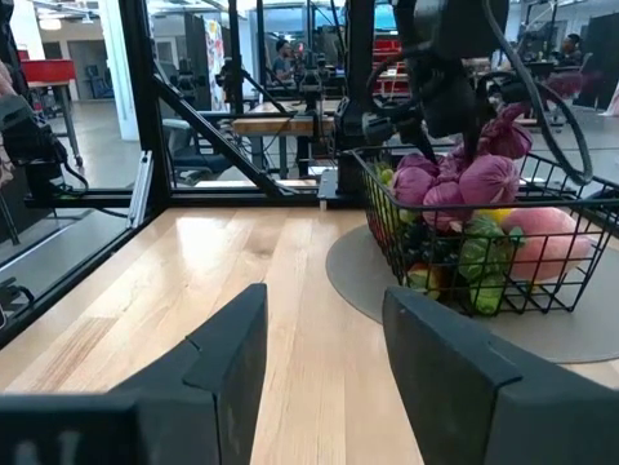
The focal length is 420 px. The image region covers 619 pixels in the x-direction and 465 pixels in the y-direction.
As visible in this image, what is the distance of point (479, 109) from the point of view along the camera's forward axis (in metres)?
0.424

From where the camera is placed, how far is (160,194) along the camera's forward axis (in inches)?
30.55

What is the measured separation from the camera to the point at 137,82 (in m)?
0.679

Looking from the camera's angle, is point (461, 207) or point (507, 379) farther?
point (461, 207)

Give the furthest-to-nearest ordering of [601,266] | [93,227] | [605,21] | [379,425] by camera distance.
[605,21] > [93,227] > [601,266] > [379,425]

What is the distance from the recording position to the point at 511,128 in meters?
0.414

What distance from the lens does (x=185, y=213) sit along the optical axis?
75.2 cm

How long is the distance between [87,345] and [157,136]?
1.446ft

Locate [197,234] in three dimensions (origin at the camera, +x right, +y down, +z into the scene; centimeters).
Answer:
(-17.6, 0.3, 65.7)

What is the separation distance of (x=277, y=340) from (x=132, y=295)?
0.639ft

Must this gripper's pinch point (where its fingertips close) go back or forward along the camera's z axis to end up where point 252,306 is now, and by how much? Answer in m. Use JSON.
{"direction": "back", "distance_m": 0.020}

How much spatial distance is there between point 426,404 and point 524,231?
375mm

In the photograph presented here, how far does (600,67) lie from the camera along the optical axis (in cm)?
538.7

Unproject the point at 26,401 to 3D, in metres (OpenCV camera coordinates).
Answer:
(-0.023, 0.014, 0.034)

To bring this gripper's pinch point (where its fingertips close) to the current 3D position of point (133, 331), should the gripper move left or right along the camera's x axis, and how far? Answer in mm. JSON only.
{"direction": "left", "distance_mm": 180}

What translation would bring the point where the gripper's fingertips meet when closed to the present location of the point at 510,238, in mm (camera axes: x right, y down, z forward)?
(176, -13, 279)

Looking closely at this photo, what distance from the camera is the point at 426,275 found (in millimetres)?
428

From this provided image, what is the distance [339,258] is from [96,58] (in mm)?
5177

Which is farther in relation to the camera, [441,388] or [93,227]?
[93,227]

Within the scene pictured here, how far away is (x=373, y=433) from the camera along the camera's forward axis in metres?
0.292

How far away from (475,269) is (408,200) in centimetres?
9.3

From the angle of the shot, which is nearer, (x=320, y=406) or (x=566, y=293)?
(x=320, y=406)

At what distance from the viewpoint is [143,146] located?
28.89 inches

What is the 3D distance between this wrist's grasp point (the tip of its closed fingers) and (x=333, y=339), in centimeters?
29.6

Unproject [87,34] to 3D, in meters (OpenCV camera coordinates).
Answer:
(-2.465, -2.193, 4.528)

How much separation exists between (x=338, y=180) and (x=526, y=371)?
27.32 inches

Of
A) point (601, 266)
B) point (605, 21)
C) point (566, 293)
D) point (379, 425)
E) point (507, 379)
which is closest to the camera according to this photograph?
point (507, 379)
